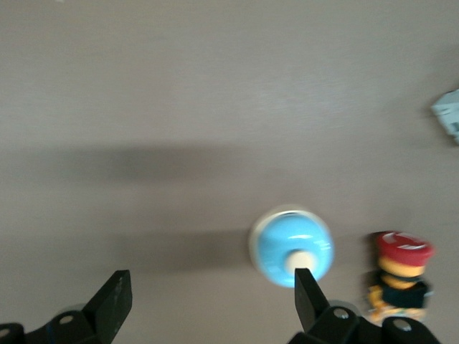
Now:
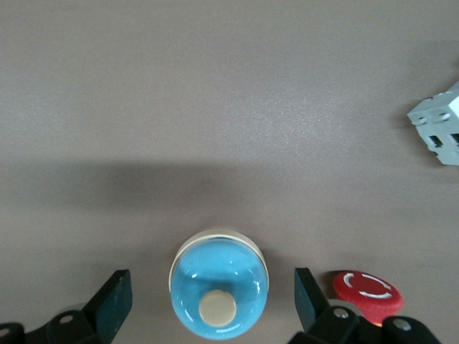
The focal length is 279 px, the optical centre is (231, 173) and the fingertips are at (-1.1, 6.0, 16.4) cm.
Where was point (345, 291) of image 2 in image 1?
[386, 246]
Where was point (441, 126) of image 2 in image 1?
out of view
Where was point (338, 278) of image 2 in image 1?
[380, 237]
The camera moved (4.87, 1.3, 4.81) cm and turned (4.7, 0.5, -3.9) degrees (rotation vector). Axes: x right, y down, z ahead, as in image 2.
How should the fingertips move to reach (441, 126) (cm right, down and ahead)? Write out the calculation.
Match in image 1: out of view, so can't triangulate
Depth by eye ≈ 15.5 cm
Right of the camera ≈ 11.9 cm
Down from the camera ≈ -2.6 cm
From the fingertips = (right, down, depth) − fingertips = (11.9, -2.6, 15.5) − (-1.1, 6.0, 16.4) = (13.0, -8.6, -0.9) cm
Would the fingertips close on that exact spot? no
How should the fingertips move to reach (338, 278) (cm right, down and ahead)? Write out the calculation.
Match in image 1: (380, 237)
Lens distortion: small
Corrected for the turn = (380, 237) rotated by (-4.7, -0.5, 3.9) degrees = (375, 271)
Disparity in x = 375 − 338 = 37 px
Pixels from centre = 375 − 231 = 144 px
Depth = (focal length × move right − pixels from centre × move ahead) ÷ disparity = (279 × 4.87 − 144 × 4.81) ÷ 37 = (1358.73 − 692.64) ÷ 37 = 666.09 ÷ 37 = 18.0 cm
Right of the camera ≈ 7.0 cm
Down from the camera ≈ 6.9 cm
From the fingertips = (right, down, depth) − fingertips = (7.0, 6.9, 18.0) − (-1.1, 6.0, 16.4) = (8.1, 0.9, 1.6) cm
Would the fingertips close on that exact spot? no
